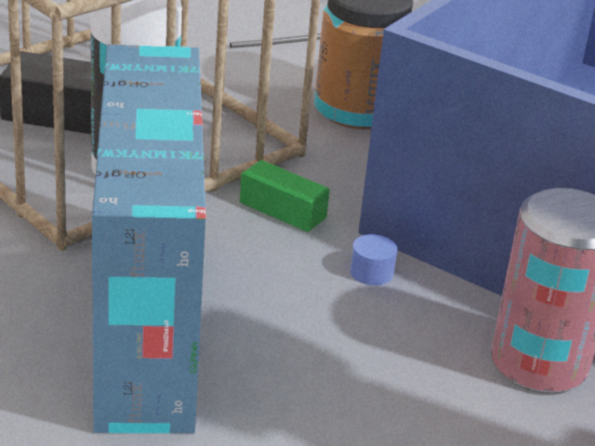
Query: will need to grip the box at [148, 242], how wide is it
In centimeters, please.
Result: Somewhere near 6.1 centimeters.
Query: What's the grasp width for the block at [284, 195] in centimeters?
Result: That'd be about 3.7 centimeters.
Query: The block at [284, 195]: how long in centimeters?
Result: Maybe 7.1 centimeters.
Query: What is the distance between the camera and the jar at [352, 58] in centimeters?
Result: The jar at [352, 58] sits about 110.2 centimeters away.
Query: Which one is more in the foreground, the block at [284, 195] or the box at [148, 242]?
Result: Pretty sure it's the box.
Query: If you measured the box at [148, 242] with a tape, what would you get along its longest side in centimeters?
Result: Best guess, 25.8 centimeters.
